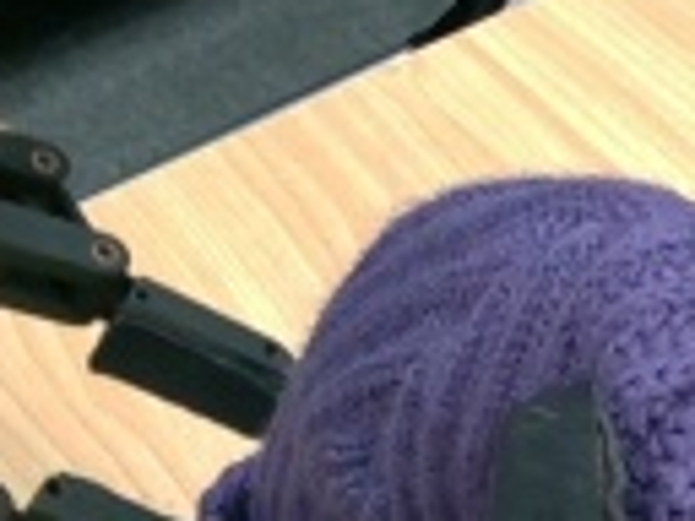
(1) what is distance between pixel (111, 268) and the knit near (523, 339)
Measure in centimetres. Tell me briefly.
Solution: approx 12.7 cm
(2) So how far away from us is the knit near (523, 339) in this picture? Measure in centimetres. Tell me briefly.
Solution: Somewhere near 13.2 cm.
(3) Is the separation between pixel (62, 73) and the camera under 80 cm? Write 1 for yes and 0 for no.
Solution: 0
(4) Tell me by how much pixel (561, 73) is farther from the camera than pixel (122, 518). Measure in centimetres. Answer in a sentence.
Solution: Pixel (561, 73) is farther by 30.3 cm.
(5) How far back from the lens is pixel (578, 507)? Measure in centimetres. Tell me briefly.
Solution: Approximately 8.2 cm.
